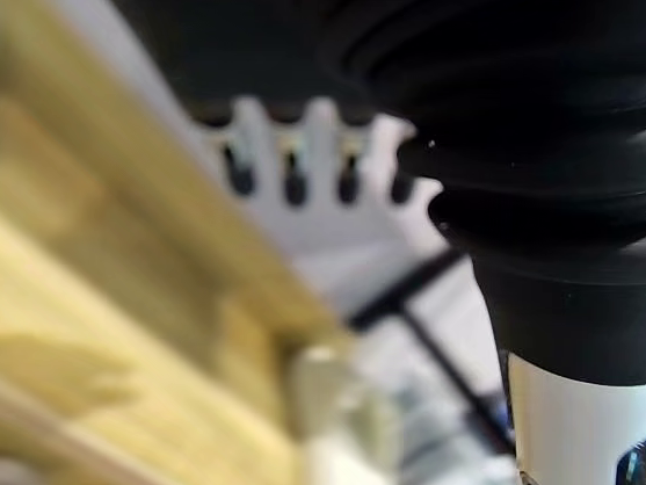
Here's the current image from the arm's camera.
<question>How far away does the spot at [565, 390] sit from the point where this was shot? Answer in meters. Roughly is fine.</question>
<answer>Close to 0.09 meters.</answer>
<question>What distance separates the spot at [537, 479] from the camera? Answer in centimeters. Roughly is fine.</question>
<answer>About 10 centimeters from the camera.</answer>
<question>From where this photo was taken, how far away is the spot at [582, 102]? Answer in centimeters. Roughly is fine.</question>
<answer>Maybe 6 centimeters.</answer>
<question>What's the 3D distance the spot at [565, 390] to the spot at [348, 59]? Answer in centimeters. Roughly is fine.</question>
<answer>I'd say 9 centimeters.</answer>
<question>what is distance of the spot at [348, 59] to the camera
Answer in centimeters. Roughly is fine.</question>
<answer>It's roughly 8 centimeters from the lens.</answer>
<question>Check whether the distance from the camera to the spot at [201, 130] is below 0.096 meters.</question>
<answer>No</answer>
